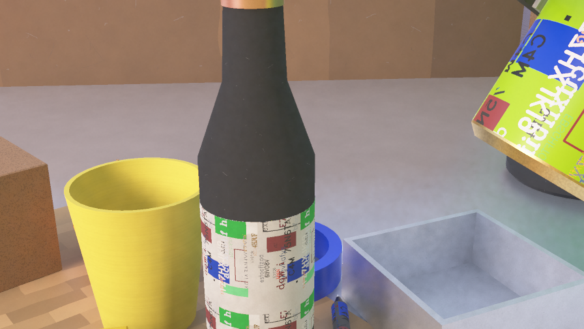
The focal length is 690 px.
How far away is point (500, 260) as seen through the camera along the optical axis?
1.611 feet

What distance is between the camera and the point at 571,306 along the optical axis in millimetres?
417

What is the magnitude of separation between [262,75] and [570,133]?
0.462 feet

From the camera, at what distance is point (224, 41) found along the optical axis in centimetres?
32.5

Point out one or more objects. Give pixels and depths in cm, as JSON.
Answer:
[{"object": "cup", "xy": [140, 244], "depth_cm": 39.9}]

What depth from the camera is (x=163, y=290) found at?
16.55 inches

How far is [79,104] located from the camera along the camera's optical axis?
0.937 m

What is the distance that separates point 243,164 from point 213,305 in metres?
0.085

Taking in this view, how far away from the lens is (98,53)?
3.331 ft

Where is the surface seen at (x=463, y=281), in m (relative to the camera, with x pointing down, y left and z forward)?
(0.084, -0.123, 0.497)

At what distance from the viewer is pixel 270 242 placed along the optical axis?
0.338 meters

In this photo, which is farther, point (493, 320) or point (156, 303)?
point (156, 303)

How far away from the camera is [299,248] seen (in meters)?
0.349

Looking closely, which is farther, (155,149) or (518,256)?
(155,149)

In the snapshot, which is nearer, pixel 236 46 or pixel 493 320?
pixel 236 46

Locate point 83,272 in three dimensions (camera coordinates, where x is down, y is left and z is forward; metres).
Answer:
(0.081, 0.156, 0.517)

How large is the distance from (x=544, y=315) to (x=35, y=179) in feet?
1.138

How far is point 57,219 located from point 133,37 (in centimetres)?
47.1
